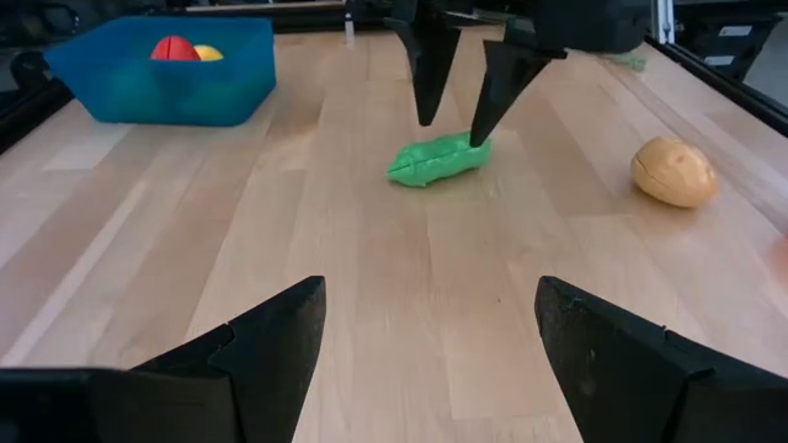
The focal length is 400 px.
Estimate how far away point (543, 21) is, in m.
0.210
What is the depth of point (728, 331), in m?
0.209
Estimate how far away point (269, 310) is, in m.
0.081
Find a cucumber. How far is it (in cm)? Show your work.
Position in the image: (438, 160)
Edges: (387, 172), (490, 147)
Size in the image = √((490 − 387)² + (172 − 147)²) = 106 px
Physical size ≈ 8.2 cm
Depth = focal length × physical size ÷ size in the image = 400 × 8.2 ÷ 106 = 30.9 cm
